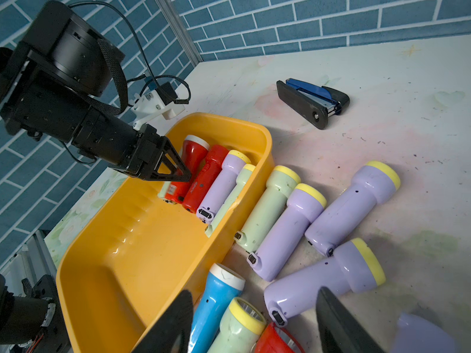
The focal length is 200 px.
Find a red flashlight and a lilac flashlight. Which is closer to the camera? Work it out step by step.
Red flashlight: at (217, 153), depth ≈ 35.8 cm
Lilac flashlight: at (306, 200), depth ≈ 25.1 cm
Compare the depths: 25.1 < 35.8
Answer: lilac flashlight
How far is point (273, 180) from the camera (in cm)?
28.4
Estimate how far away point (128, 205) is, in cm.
38.3
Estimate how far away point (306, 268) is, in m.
0.222
